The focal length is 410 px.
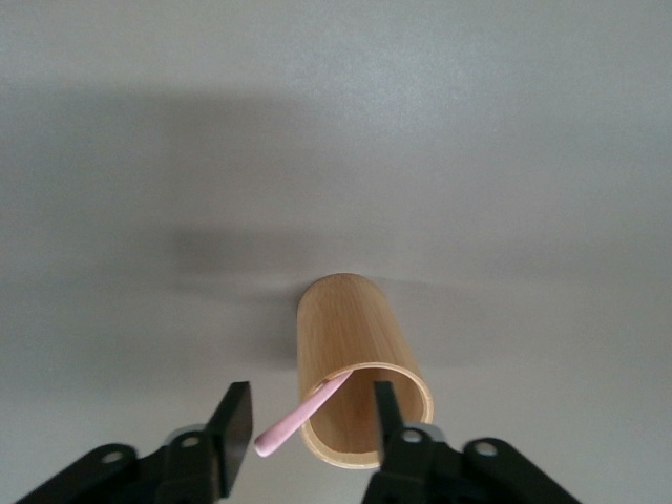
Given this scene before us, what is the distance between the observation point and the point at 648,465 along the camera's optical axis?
1.550ft

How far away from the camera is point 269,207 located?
12.57 inches

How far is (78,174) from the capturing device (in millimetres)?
297

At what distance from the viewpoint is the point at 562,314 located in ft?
1.255

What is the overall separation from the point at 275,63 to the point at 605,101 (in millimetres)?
253

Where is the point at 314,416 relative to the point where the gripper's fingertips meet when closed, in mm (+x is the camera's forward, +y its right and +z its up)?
(118, -6, -53)

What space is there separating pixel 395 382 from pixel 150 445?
26.6 centimetres

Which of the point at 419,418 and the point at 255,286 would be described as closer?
the point at 419,418

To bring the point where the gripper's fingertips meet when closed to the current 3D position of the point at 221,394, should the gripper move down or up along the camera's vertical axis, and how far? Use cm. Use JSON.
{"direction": "down", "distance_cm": 7.2}

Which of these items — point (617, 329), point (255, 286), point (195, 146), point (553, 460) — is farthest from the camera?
point (553, 460)

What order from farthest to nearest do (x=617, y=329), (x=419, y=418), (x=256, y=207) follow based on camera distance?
(x=617, y=329) > (x=256, y=207) > (x=419, y=418)

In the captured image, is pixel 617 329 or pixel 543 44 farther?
pixel 617 329

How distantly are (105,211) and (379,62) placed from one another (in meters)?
0.233

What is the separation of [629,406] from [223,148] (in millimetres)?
487

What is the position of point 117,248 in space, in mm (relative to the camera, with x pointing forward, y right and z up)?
(320, -175, 4)

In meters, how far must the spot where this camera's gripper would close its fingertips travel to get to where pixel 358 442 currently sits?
0.131

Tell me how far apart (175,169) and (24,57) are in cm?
11.5

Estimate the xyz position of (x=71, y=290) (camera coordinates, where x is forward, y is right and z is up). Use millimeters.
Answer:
(329, -218, -30)

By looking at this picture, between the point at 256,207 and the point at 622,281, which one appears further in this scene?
the point at 622,281

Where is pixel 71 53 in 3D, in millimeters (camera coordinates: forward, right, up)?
(268, -178, 134)

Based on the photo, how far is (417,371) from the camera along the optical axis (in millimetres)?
251

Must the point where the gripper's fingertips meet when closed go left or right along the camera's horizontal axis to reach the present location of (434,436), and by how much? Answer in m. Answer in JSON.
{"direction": "right", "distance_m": 0.041}

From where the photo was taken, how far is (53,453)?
387 mm

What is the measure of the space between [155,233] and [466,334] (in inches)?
11.27

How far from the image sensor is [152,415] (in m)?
0.382

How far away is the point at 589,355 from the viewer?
1.326ft

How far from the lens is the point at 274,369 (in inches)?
14.76
